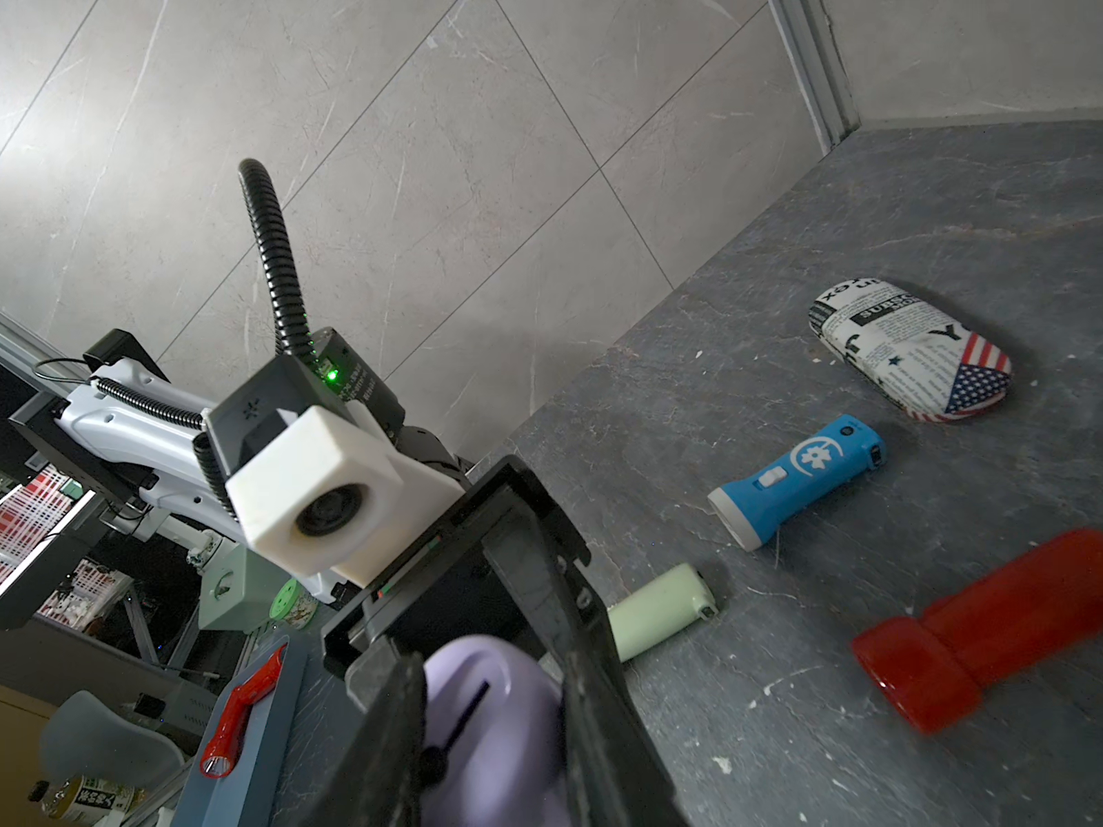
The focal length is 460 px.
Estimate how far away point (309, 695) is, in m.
0.64
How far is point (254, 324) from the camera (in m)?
0.66
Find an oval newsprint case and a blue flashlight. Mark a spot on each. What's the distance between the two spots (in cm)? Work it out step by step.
Oval newsprint case: pixel (911, 350), depth ≈ 32.5 cm
Blue flashlight: pixel (801, 478), depth ≈ 33.1 cm
Gap across the image ≈ 11.2 cm
Depth gap = 33.1 − 32.5 = 0.6 cm
Total distance = √(gap across the image² + depth gap²) = √(11.2² + 0.6²) = 11.2 cm
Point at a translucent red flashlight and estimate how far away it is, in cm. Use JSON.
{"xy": [1007, 621], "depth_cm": 22.0}
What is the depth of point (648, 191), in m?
0.66
